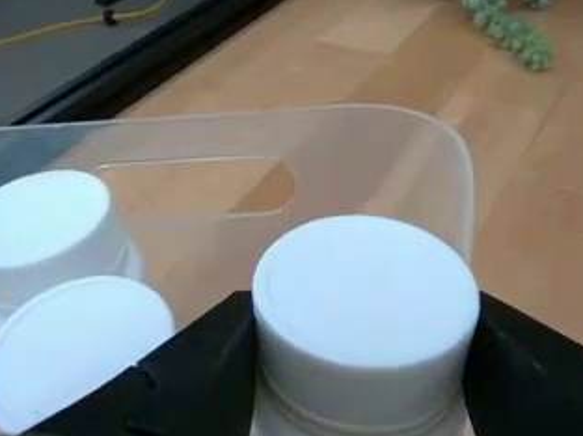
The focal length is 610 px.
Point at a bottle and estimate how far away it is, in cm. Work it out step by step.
Pixel: (364, 286)
Opposite edges: (261, 378), (460, 383)
Apparent span = √((460 - 261)² + (383 - 378)²) = 199 px
Actual span ≈ 3.1 cm
Depth = focal length · actual span / apparent span = 610 · 3.1 / 199 = 9.5 cm
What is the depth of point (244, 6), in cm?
38.7
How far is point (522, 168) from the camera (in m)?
0.255
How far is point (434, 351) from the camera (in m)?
0.087
